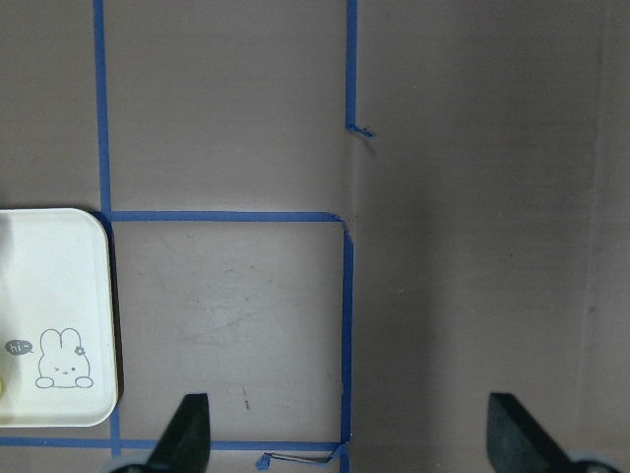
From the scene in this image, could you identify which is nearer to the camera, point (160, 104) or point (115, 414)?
point (160, 104)

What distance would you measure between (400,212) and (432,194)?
1.41 inches

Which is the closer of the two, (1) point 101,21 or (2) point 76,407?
(1) point 101,21

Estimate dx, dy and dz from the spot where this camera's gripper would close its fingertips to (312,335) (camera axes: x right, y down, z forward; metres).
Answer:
(-0.017, 0.041, 0.304)

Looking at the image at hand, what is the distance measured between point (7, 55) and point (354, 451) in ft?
1.720

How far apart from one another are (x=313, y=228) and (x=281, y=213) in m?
0.035

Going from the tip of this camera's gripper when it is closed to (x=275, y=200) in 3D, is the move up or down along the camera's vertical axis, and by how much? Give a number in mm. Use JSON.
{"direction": "up", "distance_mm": 95}

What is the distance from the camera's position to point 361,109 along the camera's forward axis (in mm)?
438

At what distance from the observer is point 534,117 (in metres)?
0.437

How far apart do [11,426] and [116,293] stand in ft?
0.598

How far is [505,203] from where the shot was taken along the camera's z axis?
17.57 inches

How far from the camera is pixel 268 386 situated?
1.544 feet

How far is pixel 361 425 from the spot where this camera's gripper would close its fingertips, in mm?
344

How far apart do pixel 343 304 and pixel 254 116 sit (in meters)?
0.204

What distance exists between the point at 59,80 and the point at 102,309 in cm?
22.8

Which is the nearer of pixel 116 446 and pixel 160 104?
pixel 160 104

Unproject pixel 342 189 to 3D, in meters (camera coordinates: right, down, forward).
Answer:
(0.024, -0.048, 0.447)

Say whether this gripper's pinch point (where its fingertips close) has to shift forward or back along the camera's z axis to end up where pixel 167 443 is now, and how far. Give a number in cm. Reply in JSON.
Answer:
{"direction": "back", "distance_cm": 4.5}

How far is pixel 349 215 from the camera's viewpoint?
0.450 meters

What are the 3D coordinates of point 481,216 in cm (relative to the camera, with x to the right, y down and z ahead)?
(16.1, -2.2, 44.8)

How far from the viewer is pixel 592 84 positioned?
0.433 meters

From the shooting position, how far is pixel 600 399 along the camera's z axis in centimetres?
46.7

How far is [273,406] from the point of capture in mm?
473

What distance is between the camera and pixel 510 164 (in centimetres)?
44.2

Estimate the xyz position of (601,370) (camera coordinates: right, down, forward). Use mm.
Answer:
(290, 134, 464)
